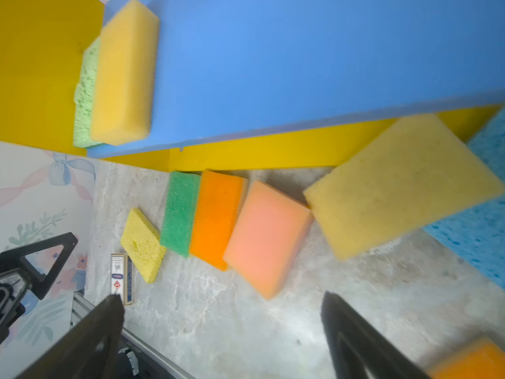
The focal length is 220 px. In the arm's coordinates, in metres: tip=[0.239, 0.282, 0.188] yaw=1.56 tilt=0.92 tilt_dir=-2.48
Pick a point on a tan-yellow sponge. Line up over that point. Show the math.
Tan-yellow sponge: pixel (404, 186)
Going straight down, the gripper lands at: (330, 259)
Gap right in the picture ≈ 0.067 m
Gap up in the picture ≈ 0.059 m
Picture right, in the arm's axes = (cos(yaw), sin(yaw)) = (cos(1.56), sin(1.56)) = (0.011, 1.000)
Picture up, in the arm's axes = (-sin(yaw), cos(yaw)) = (-1.000, 0.011)
Move = gap right × picture right + gap up × picture up = 0.067 × (0.011, 1.000) + 0.059 × (-1.000, 0.011) = (-0.058, 0.068) m
Goal = tip + move = (0.239, 0.282) + (-0.058, 0.068) = (0.181, 0.350) m
Length of the move = √((-0.058)² + 0.068²) = 0.089 m
Lined up already (within 0.02 m)? 0.089 ≥ 0.02, so no
